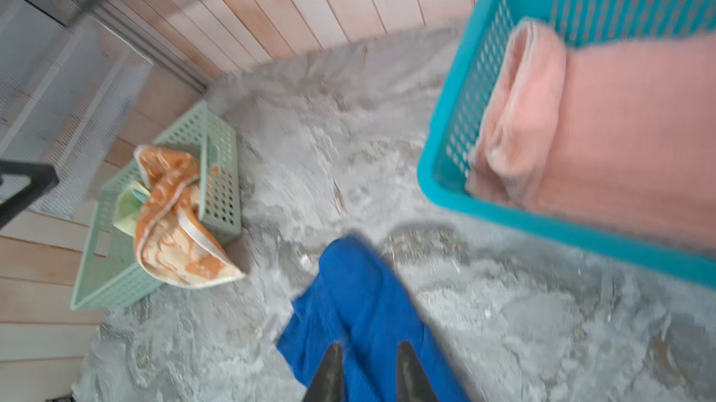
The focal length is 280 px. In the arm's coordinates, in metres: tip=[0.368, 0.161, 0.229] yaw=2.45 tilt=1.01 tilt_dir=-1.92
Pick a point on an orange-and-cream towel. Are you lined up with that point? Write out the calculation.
Orange-and-cream towel: at (173, 228)
Spot straight below the gripper: (365, 357)
Gap right in the image ≈ -0.371 m
Gap up in the image ≈ 0.144 m
Image right, in the arm's axes = (cos(yaw), sin(yaw)) = (cos(2.45), sin(2.45)) = (-0.770, 0.638)
Image up, in the arm's axes = (-sin(yaw), cos(yaw)) = (-0.638, -0.770)
Move = gap right × image right + gap up × image up = -0.371 × (-0.770, 0.638) + 0.144 × (-0.638, -0.770) = (0.194, -0.348) m
New position = tip + move = (0.368, 0.161) + (0.194, -0.348) = (0.562, -0.187) m
Distance to move = √(0.194² + (-0.348)²) = 0.398 m
Lined up (within 0.02 m)? 0.398 ≥ 0.02, so no
